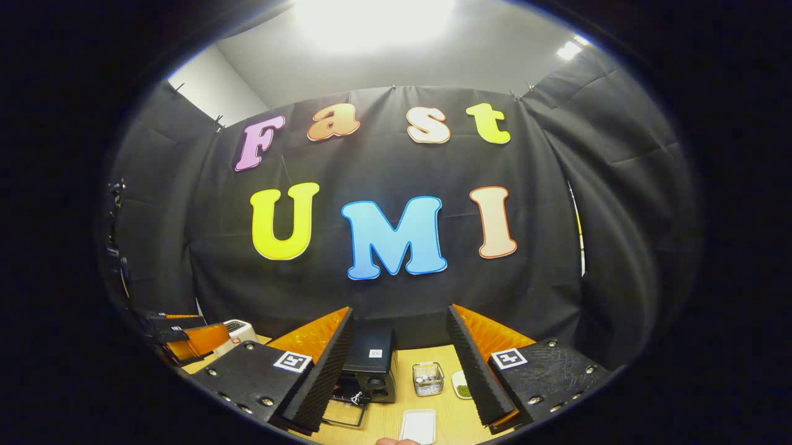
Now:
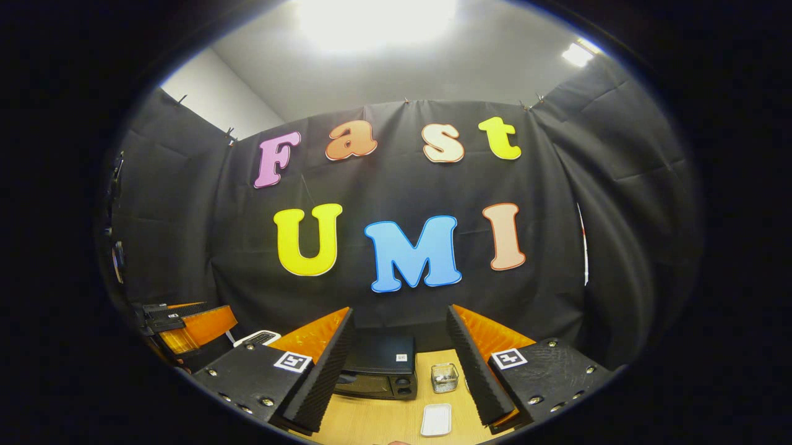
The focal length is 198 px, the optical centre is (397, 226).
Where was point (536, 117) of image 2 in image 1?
[526, 105]
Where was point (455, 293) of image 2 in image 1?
[440, 283]
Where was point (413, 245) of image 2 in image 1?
[394, 227]
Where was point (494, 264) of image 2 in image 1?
[482, 252]
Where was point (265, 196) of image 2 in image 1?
[245, 179]
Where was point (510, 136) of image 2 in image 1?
[499, 121]
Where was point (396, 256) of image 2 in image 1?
[374, 239]
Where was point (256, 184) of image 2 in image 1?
[237, 167]
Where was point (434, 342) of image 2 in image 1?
[417, 338]
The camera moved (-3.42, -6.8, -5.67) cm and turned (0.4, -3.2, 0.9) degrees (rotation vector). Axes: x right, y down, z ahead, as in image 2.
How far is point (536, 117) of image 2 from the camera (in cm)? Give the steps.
Same point in image 1: (526, 105)
Lens distortion: too large to triangulate
Depth: about 72.0 cm
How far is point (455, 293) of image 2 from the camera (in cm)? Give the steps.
Same point in image 1: (440, 283)
Lens distortion: too large to triangulate
Depth: about 68.0 cm
